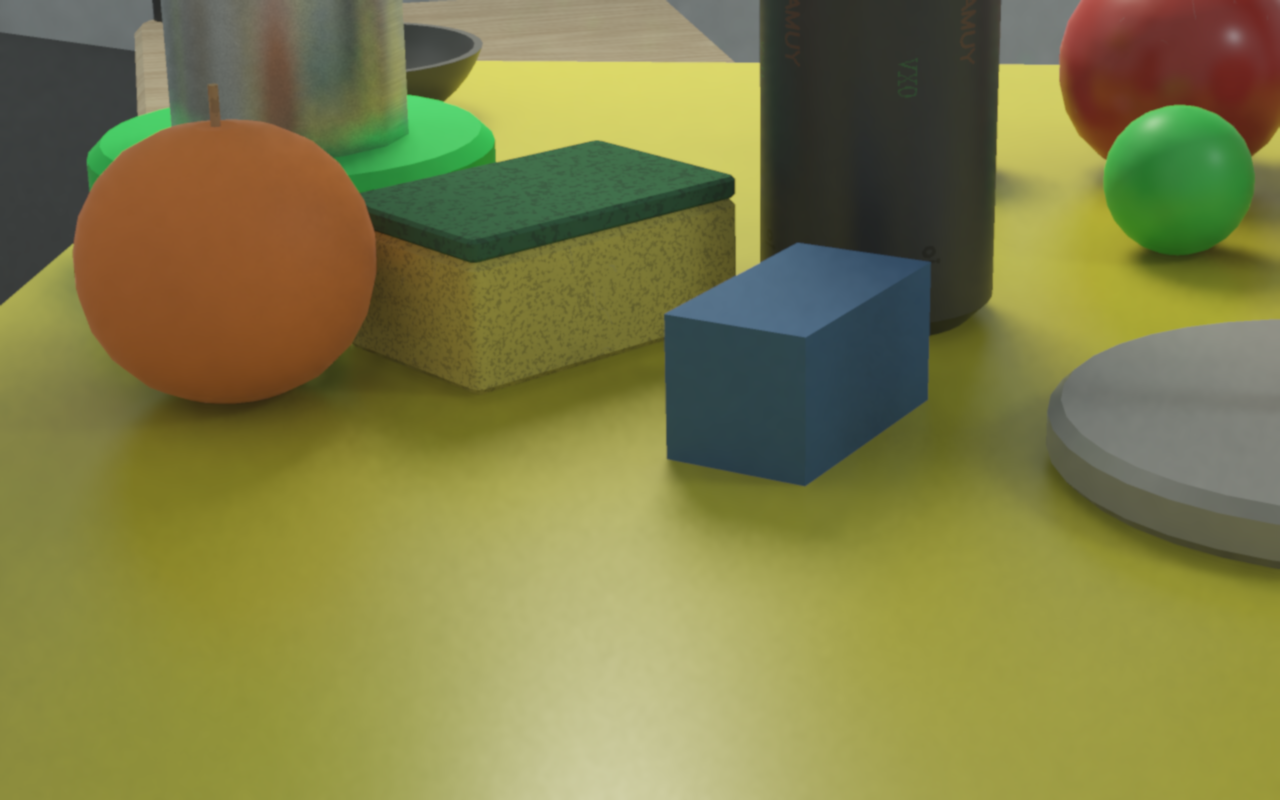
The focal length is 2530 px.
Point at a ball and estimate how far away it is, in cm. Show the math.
Location: (1179, 180)
Edges: (1104, 180), (1254, 180)
Apparent span = 1254 - 1104 = 150 px
True span ≈ 4.2 cm
Depth = focal length × true span / apparent span = 2530 × 4.2 / 150 = 70.8 cm
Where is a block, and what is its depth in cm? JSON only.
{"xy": [796, 362], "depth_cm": 56.0}
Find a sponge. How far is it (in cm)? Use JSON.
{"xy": [542, 261], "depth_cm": 63.0}
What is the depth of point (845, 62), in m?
0.636
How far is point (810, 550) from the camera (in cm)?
53.4
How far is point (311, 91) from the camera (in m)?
0.710
